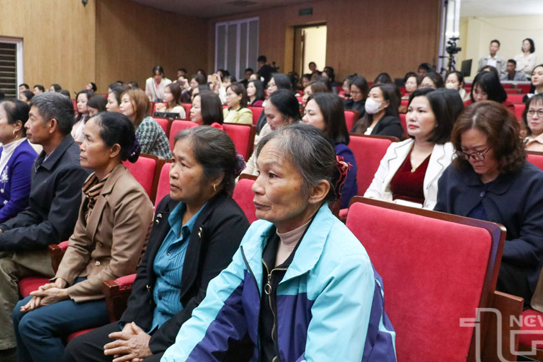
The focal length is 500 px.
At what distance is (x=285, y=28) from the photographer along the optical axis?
12.3 metres

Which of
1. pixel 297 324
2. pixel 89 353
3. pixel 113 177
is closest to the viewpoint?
pixel 297 324

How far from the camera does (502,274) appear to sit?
1722 mm

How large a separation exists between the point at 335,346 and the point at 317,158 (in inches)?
18.0

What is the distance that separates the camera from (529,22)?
13973mm

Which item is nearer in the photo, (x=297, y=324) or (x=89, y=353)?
(x=297, y=324)

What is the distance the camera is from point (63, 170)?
93.8 inches

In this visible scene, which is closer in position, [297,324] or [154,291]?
[297,324]

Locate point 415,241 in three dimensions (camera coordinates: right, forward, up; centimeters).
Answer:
(38, 133, -16)

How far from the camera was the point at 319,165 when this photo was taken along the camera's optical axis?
4.15 ft

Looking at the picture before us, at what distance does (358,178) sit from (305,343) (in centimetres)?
202

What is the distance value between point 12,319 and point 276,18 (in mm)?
11413

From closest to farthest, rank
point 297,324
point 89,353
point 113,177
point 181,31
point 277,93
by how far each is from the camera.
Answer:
point 297,324 → point 89,353 → point 113,177 → point 277,93 → point 181,31

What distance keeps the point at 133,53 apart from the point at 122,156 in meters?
11.6

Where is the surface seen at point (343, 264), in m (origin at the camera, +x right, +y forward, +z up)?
(0.16, 1.10, -0.18)

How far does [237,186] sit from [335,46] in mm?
10140

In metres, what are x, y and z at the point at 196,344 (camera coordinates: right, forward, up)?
(-0.20, 1.33, -0.43)

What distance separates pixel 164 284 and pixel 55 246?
0.77 m

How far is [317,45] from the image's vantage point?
13208 millimetres

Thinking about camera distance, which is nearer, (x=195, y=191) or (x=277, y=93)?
(x=195, y=191)

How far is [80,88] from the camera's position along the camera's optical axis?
1189cm

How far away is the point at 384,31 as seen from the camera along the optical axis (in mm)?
10556

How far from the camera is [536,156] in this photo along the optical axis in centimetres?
222
